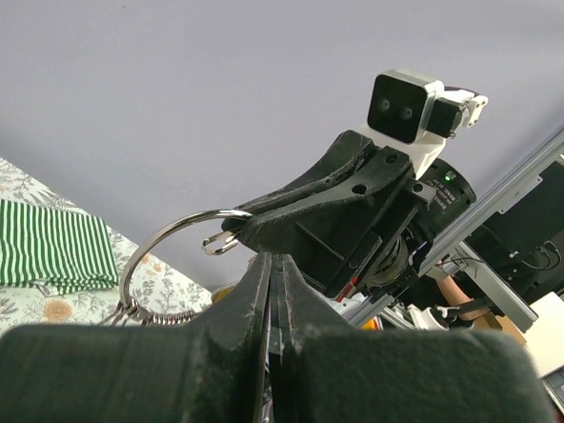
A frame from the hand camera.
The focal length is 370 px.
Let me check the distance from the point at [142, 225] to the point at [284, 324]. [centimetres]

82.0 cm.

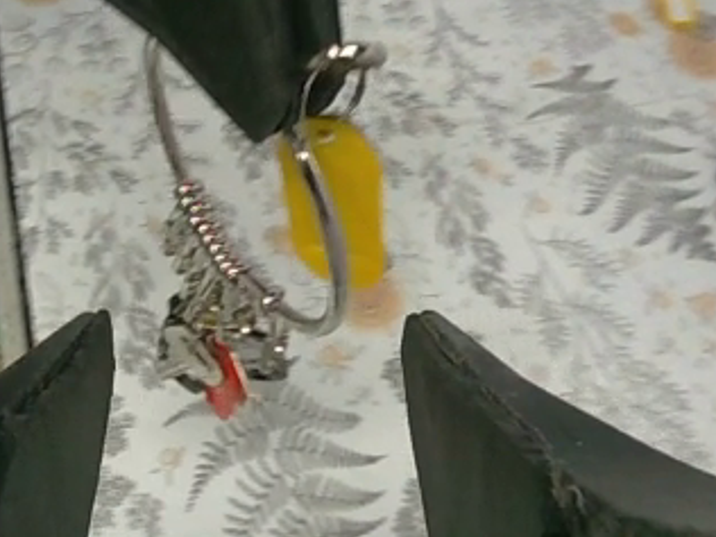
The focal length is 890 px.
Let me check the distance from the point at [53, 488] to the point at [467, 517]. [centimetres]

5.0 cm.

